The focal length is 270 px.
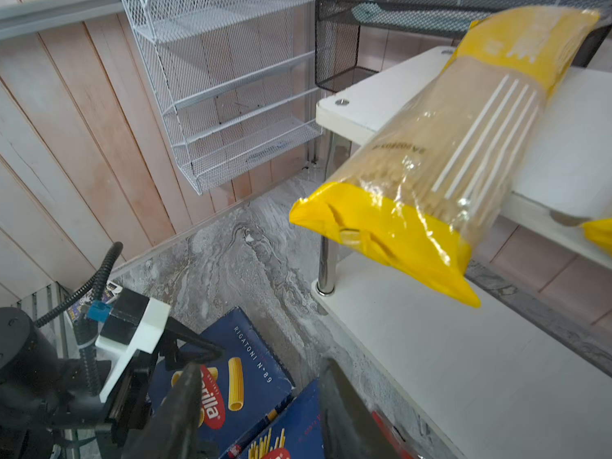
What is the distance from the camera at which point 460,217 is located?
0.418 ft

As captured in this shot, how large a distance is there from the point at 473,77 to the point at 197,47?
0.486m

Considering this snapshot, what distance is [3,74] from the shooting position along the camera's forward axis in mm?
321

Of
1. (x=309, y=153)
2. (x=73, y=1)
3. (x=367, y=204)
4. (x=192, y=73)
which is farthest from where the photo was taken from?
(x=309, y=153)

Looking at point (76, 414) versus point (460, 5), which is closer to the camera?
point (76, 414)

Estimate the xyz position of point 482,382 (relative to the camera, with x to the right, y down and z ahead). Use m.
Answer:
(0.207, 0.173, 0.382)

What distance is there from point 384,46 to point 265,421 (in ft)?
2.055

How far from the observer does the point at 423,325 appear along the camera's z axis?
0.426 m

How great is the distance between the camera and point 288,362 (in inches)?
17.46

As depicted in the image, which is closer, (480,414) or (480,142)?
(480,142)

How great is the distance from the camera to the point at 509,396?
1.229 feet

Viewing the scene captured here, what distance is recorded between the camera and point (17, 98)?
1.125 feet

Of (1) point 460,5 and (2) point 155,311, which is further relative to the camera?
(1) point 460,5

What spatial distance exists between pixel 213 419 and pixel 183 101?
1.343 feet

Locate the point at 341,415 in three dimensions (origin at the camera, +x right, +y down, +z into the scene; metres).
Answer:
(0.009, 0.048, 0.080)

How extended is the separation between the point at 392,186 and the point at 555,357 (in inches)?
16.14

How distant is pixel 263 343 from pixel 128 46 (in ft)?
1.656

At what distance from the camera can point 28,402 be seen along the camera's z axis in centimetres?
19.0

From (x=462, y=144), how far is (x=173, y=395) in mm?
160

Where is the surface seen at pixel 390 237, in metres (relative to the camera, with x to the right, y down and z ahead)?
(0.037, 0.003, 0.135)

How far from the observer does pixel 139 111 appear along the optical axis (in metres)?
0.471

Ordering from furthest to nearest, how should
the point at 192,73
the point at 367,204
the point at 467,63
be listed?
the point at 192,73
the point at 467,63
the point at 367,204

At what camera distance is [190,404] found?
2.89 inches
